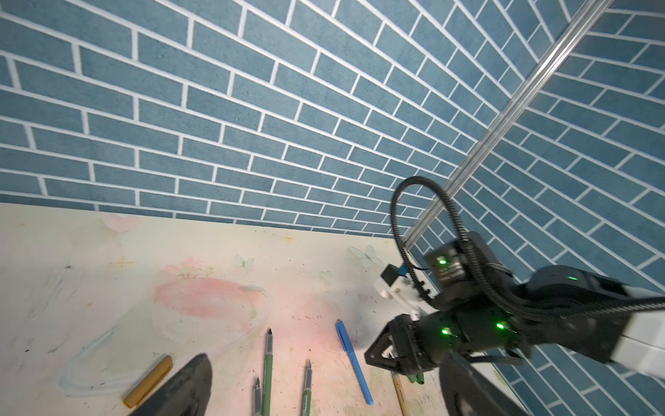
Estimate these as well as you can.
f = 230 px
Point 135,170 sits 39.2 centimetres from the camera.
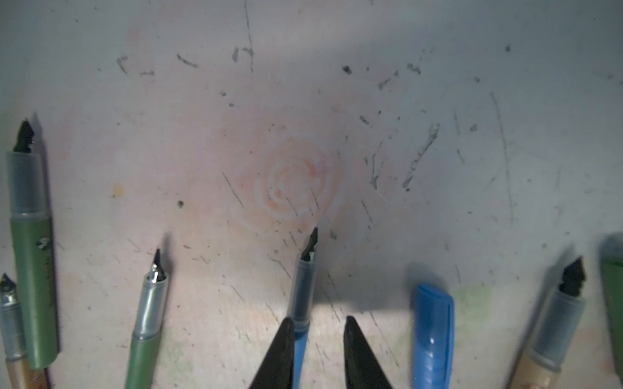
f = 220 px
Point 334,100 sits 9.3 centimetres from the camera.
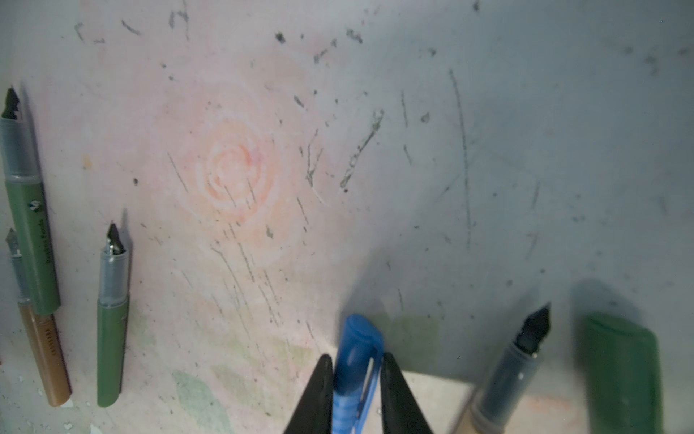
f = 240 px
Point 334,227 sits 9.4 centimetres from the camera.
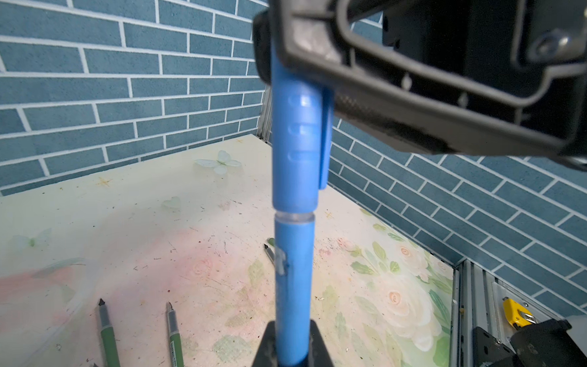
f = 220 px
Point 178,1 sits 42.1 centimetres from the camera.
